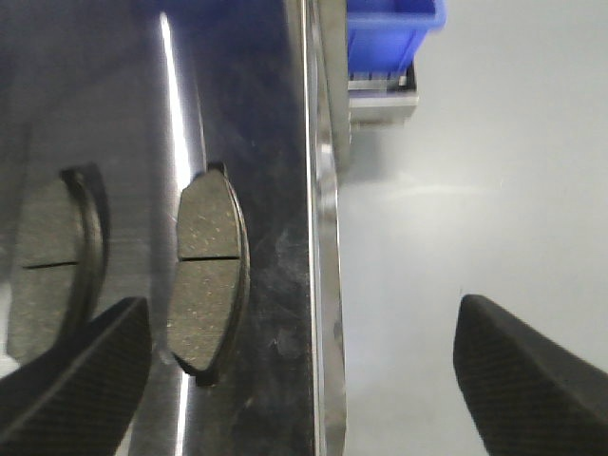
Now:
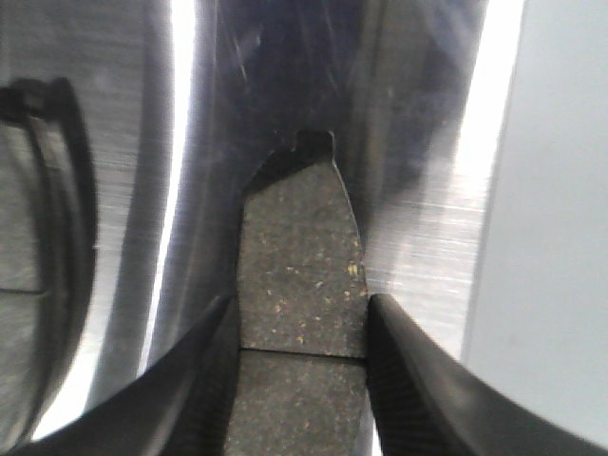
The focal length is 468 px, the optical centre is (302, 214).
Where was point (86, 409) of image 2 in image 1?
hidden
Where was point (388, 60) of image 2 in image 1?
[234, 123]
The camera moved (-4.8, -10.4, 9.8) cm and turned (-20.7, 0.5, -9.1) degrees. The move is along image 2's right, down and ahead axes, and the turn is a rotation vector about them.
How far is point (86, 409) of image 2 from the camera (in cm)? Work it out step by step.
Match in image 1: hidden, so can't triangulate
Depth by eye ≈ 14.7 cm
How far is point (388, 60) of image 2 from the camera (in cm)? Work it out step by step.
Match in image 1: (234, 123)
Lens distortion: small
Corrected for the turn = (234, 123) rotated by (20.7, -0.5, 9.1) degrees = (251, -87)
Disparity in y = -87 - 60 = -147 px
Pixels from centre = -87 - 214 = -301 px
Depth = (focal length * move down - pixels from centre * move ahead) / disparity = (468 * (-10.4) - (-301) * 9.8) / (-147) = (-4867.2 - (-2949.8)) / (-147) = -1917.4 / (-147) = 13.0 cm
